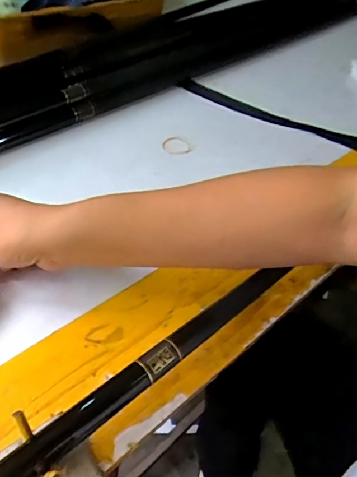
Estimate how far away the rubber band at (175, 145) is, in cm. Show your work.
Edges: (162, 146), (191, 146)
Actual span ≈ 4.1 cm
Apparent span = 191 − 162 = 29 px
Focal length ≈ 400 px
Depth = focal length × actual span ÷ apparent span = 400 × 4.1 ÷ 29 = 56.6 cm
